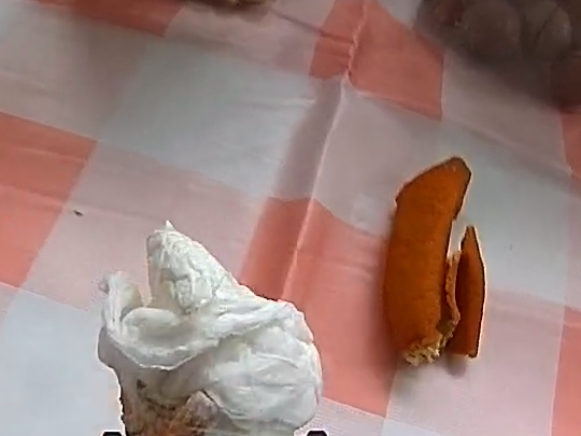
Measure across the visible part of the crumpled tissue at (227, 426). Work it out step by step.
True size ≈ 3.1 cm
Edges: (124, 425), (304, 428)
Size in the image = sqrt((304 - 124)^2 + (428 - 425)^2) = 180 px
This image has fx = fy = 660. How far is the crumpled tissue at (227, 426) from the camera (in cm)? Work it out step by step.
Depth = focal length * true size / size in the image = 660 * 3.1 / 180 = 11.4 cm
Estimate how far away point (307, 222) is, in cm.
19.8
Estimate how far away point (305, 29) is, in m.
0.243
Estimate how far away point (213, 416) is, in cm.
10.6
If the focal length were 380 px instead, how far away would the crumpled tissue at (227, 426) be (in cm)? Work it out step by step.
Depth = focal length * true size / size in the image = 380 * 3.1 / 180 = 6.5 cm
